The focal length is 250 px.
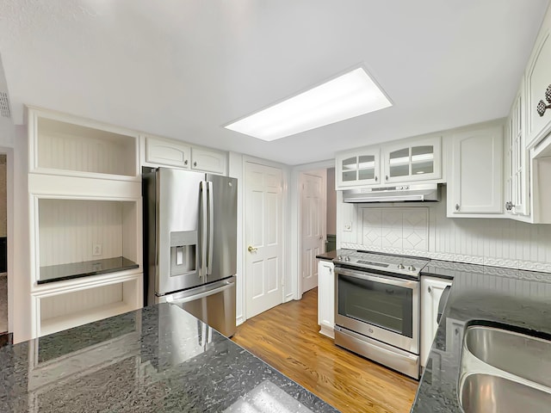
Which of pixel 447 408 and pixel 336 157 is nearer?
pixel 447 408

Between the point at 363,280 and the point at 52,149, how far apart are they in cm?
297

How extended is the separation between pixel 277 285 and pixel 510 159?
2.89 meters

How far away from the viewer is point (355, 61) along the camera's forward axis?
3.81 feet

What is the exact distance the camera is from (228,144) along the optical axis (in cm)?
262

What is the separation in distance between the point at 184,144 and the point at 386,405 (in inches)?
111

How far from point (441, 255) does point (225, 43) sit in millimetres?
2600

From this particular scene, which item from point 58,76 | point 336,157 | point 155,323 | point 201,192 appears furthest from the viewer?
point 336,157

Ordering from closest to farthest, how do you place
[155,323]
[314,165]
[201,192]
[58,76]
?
[155,323]
[58,76]
[201,192]
[314,165]

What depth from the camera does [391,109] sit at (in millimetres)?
1710

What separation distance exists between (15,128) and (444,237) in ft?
12.8

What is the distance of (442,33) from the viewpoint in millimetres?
974

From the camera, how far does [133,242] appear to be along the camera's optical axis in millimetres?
2262

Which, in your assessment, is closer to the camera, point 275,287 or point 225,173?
point 225,173

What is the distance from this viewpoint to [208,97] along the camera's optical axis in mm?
1548

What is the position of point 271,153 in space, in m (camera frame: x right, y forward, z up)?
(-0.05, 3.03, 0.65)

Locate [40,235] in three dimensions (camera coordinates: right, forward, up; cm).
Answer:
(-194, 204, -24)

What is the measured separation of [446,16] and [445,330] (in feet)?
4.09

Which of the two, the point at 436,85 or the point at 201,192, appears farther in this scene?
the point at 201,192

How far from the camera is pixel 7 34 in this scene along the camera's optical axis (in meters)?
0.98

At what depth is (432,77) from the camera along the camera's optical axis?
1300 millimetres

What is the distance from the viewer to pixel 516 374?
104 cm

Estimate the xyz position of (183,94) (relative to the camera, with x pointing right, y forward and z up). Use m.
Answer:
(-0.56, 1.50, 0.68)
